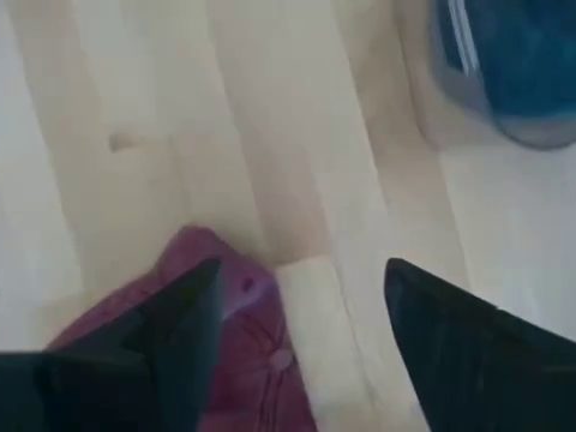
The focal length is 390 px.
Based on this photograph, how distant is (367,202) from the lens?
29.0cm

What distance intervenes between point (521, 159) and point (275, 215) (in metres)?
0.187

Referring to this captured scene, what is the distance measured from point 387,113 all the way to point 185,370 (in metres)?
0.260

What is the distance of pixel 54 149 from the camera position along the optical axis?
0.904 ft

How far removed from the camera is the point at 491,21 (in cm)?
23.1

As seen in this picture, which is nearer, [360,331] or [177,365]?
[177,365]

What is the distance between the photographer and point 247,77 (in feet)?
0.927

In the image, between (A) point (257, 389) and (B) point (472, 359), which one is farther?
(A) point (257, 389)

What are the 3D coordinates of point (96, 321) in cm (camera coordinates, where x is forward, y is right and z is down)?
(27.0, -13.6, 7.4)

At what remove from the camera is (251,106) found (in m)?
0.283

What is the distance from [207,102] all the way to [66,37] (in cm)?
11.3

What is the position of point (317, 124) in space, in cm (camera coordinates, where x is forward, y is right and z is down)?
(28.6, 2.1, -6.7)

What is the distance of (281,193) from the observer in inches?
11.25

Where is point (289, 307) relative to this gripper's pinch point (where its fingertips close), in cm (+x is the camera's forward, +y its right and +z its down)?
(17.8, -0.5, 4.9)

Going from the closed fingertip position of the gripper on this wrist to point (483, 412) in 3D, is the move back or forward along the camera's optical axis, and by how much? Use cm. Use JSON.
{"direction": "back", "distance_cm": 4.1}

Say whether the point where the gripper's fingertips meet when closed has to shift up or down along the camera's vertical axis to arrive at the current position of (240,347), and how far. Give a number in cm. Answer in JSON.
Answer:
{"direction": "down", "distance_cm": 7.1}

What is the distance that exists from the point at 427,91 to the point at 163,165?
201 millimetres

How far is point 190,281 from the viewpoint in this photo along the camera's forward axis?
0.082 metres

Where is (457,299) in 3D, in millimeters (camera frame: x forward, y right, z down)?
(79, 34, 17)

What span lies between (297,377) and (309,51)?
0.235 metres

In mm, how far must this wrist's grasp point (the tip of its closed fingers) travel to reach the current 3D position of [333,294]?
187

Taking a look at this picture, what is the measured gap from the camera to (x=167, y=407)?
6.0cm

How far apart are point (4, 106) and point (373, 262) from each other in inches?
11.57

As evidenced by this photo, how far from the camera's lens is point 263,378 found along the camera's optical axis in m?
0.269

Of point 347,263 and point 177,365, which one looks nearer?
point 177,365
